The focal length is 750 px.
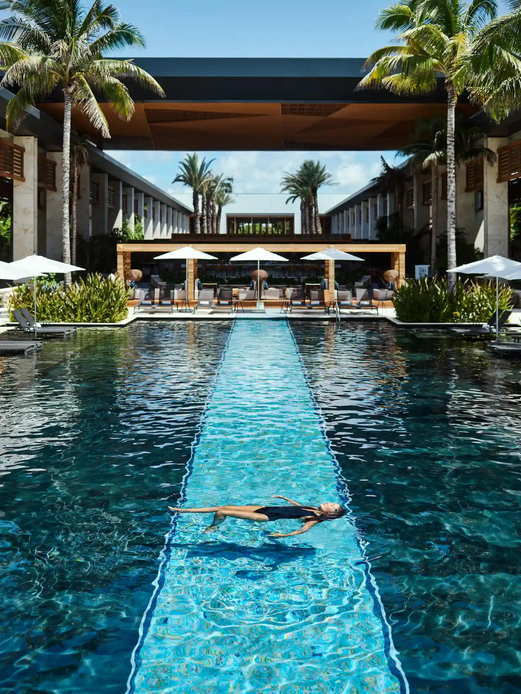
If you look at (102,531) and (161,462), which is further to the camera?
(161,462)

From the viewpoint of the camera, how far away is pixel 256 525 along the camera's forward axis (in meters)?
5.37

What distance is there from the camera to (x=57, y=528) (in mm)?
5266

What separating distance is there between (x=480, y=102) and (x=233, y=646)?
89.7 feet

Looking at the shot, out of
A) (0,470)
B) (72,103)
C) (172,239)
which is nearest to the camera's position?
(0,470)

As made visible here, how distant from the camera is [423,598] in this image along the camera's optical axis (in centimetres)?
422

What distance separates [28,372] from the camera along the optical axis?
12.3 metres

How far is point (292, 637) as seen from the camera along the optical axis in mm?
3820

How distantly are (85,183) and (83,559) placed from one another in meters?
36.5

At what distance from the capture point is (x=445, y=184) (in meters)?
36.5

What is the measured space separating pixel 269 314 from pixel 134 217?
2735 cm

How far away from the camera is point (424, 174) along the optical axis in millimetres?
39625

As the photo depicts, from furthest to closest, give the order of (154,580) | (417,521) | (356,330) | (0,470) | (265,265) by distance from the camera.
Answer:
(265,265)
(356,330)
(0,470)
(417,521)
(154,580)

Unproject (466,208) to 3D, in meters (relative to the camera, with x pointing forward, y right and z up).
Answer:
(34.06, 9.31, 6.25)

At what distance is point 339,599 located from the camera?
4250 mm

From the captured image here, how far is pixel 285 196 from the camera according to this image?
67.8 m

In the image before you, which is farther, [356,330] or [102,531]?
[356,330]

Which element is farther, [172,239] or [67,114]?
[172,239]

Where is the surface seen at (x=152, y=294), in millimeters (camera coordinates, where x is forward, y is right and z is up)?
(30344, -4330, 2132)

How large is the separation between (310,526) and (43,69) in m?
19.7

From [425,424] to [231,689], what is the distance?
5572 millimetres

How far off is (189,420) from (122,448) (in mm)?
1403

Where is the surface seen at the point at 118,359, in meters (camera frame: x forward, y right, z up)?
(14.00, -2.64, -0.22)
